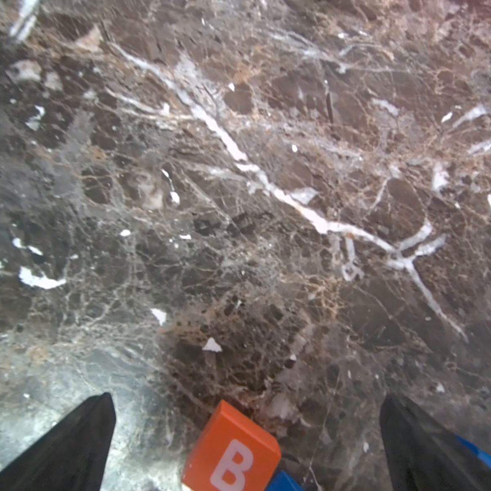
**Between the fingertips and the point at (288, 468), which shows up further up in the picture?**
the fingertips

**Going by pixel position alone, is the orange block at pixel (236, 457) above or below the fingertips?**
below

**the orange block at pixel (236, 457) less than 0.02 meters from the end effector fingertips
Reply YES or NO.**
NO

